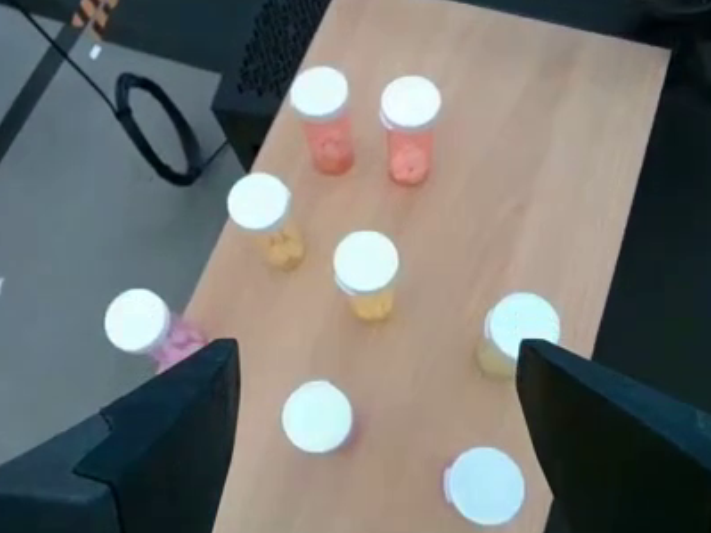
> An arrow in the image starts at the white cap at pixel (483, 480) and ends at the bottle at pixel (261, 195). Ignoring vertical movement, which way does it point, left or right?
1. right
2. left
2
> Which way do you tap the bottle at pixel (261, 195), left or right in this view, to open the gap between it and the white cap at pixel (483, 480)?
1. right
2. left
2
